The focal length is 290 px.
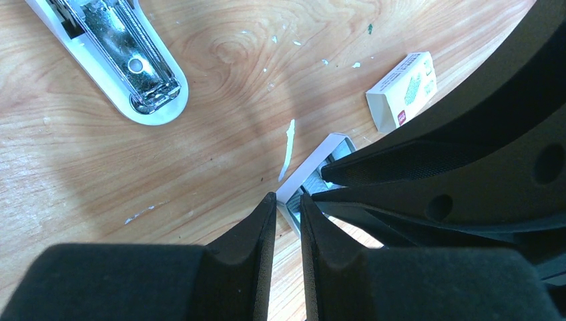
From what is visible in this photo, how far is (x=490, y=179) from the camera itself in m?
0.068

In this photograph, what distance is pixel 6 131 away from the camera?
92 mm

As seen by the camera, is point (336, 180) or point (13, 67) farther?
point (336, 180)

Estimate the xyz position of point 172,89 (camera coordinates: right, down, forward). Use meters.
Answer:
(-0.044, -0.028, 0.110)

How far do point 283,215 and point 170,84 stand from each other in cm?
8.9

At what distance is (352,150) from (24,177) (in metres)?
0.147

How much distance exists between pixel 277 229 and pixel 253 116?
0.064 m

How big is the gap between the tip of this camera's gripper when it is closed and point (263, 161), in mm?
23

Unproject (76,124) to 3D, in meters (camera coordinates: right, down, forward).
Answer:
(-0.076, -0.014, 0.102)

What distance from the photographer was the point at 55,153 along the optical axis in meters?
0.100

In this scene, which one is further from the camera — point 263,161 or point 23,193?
point 263,161

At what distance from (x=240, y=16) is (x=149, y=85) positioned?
5.5 cm

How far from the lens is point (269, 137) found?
5.90 inches

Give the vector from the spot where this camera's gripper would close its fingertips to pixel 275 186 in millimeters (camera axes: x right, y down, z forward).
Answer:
(-6, -6, 8)

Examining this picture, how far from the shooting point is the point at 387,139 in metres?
0.121

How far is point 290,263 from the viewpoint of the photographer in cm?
17.1

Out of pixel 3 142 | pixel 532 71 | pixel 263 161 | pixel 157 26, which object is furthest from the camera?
pixel 263 161

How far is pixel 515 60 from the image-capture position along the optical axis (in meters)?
0.075

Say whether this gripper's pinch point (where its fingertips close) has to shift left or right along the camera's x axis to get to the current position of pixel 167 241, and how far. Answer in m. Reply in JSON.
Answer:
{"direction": "left", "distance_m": 0.053}

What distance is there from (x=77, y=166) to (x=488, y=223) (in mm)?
129

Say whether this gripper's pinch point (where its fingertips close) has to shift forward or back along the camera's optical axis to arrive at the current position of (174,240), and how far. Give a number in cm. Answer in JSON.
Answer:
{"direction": "back", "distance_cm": 2.0}

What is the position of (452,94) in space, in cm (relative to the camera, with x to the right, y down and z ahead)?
(5.7, -2.4, 9.8)

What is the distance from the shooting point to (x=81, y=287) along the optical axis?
0.102 feet

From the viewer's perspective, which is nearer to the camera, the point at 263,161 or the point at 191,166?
the point at 191,166

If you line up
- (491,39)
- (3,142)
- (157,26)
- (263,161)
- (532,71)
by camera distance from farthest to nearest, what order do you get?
(491,39) > (263,161) > (157,26) > (3,142) > (532,71)

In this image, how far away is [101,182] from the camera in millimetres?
109

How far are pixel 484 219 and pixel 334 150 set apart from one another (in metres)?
0.099
